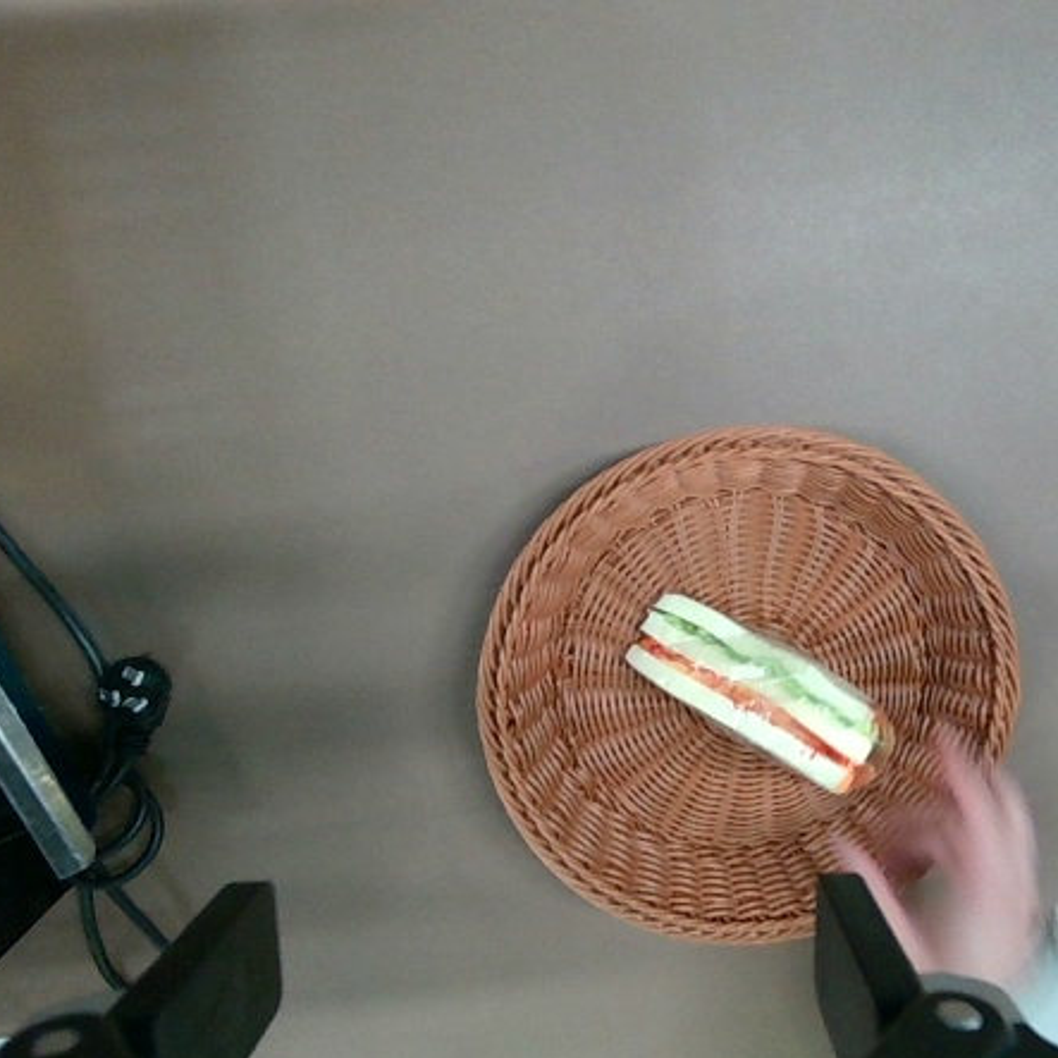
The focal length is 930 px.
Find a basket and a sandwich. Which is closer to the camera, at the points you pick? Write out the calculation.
Basket: pixel (586, 789), depth ~ 54.5 cm
Sandwich: pixel (753, 693), depth ~ 46.1 cm
Compare the depths: 46.1 < 54.5
Closer: sandwich
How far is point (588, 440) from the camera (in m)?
0.514
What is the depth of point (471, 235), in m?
0.485
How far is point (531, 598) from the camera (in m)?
0.481
